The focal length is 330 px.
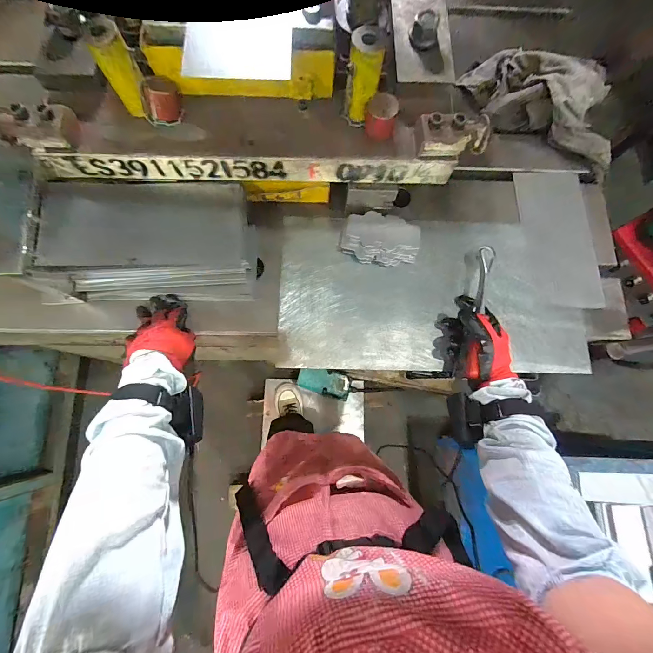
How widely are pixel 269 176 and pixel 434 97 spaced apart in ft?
0.846

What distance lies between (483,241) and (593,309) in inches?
8.57

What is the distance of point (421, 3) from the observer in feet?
1.570

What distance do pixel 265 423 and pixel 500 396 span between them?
39.24 inches

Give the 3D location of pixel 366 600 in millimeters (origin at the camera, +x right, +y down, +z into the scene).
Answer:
(24, 165, 199)

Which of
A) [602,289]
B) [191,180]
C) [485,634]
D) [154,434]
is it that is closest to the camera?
[485,634]

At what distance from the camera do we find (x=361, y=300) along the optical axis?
54.3cm

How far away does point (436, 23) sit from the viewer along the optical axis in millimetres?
453

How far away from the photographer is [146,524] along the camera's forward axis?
280mm

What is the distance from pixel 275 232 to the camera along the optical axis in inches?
22.36

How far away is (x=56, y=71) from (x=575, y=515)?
80.4cm

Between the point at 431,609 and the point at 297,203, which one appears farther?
the point at 297,203

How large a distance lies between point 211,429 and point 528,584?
142.4 cm

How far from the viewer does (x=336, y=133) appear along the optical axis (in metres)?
0.458

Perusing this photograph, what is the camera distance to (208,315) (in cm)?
56.2

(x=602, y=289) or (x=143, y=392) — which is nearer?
(x=143, y=392)

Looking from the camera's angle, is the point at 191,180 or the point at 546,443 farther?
the point at 191,180

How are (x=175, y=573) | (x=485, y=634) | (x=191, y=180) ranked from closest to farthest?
(x=485, y=634), (x=175, y=573), (x=191, y=180)

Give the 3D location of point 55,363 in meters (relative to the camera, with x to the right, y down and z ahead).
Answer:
(-1.090, 0.150, 1.329)

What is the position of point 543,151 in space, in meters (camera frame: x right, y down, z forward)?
(0.410, -0.331, 0.625)

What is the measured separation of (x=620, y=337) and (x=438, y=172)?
0.411m

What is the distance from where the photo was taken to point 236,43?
15.06 inches

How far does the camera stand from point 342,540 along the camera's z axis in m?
0.350
